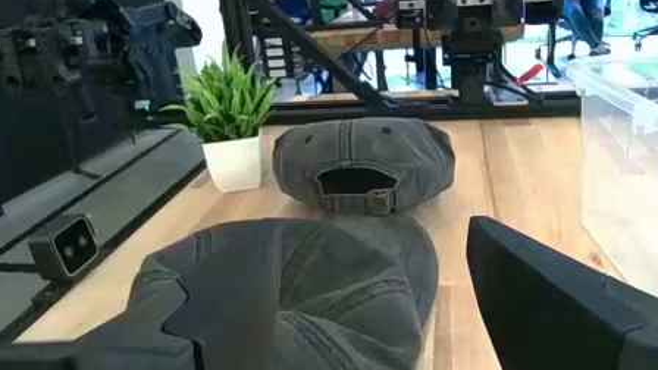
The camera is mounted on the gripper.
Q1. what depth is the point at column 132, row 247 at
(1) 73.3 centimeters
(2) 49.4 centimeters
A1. 2

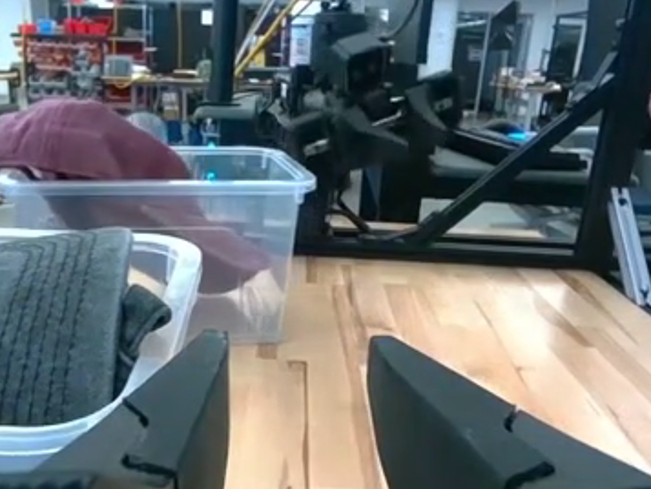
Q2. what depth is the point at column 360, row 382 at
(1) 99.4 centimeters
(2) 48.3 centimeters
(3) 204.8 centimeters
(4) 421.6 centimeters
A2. 2

